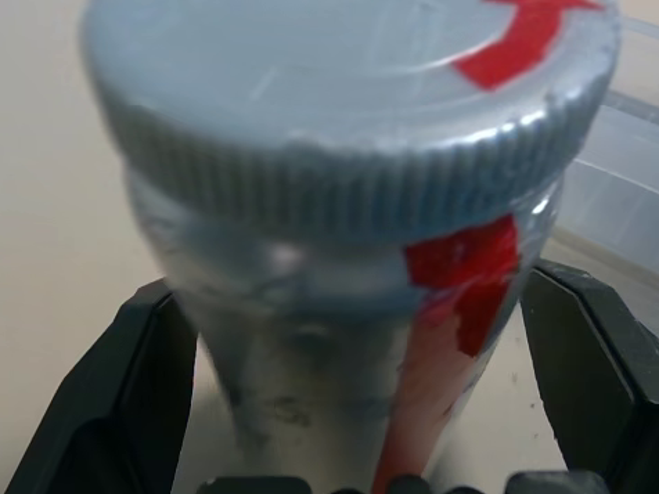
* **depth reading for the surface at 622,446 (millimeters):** 80
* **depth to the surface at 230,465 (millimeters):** 137
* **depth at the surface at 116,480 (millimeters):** 80
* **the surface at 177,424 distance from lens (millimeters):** 100
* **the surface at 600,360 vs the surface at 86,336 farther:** surface at 86,336
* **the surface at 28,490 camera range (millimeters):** 66
